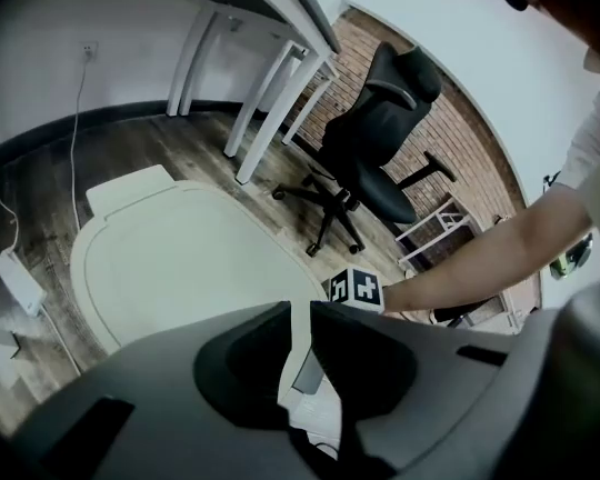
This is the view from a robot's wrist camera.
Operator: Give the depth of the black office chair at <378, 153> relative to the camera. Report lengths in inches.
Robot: around 34.3 in
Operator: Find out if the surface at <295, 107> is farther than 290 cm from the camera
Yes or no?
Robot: no
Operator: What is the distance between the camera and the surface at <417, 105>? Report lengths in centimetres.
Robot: around 66.3 cm
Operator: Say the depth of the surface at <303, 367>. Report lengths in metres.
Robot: around 0.153 m
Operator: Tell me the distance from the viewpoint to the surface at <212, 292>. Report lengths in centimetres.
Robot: around 14.4 cm
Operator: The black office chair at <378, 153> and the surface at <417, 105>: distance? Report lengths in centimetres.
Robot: around 38.4 cm
